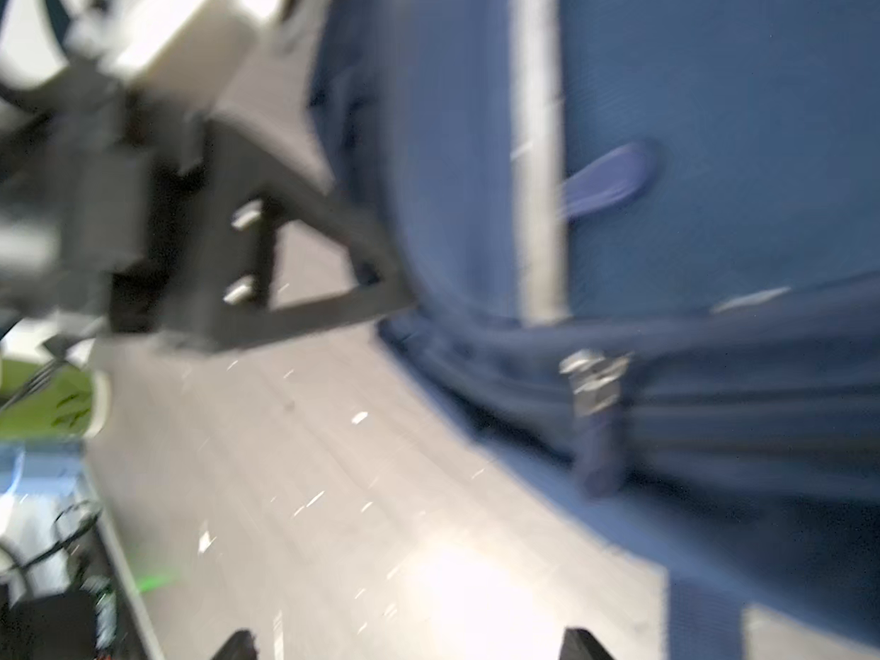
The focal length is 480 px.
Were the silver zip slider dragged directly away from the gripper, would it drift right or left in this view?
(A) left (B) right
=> (B) right
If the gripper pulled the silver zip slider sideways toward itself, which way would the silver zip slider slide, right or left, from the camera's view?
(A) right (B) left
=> (B) left
